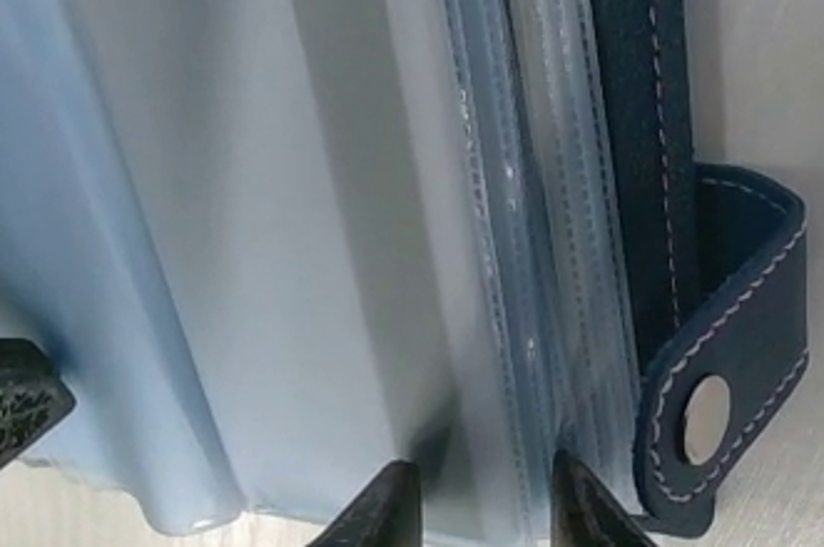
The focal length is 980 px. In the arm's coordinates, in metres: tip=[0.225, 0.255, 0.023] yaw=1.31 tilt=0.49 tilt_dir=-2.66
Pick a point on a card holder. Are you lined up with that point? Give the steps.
Card holder: at (596, 50)
Spot straight below the gripper: (487, 475)
Offset right in the image ≈ 0.013 m
Offset up in the image ≈ 0.064 m
Image right, in the arm's axes = (cos(yaw), sin(yaw)) = (cos(1.31), sin(1.31)) = (0.258, 0.966)
Image up, in the arm's axes = (-sin(yaw), cos(yaw)) = (-0.966, 0.258)
Move = offset right · image right + offset up · image up = 0.013 · (0.258, 0.966) + 0.064 · (-0.966, 0.258) = (-0.058, 0.029) m
Target = tip + move = (0.225, 0.255) + (-0.058, 0.029) = (0.167, 0.284) m
Distance to move = √((-0.058)² + 0.029²) = 0.065 m
Lined up (within 0.02 m)? 0.065 ≥ 0.02, so no
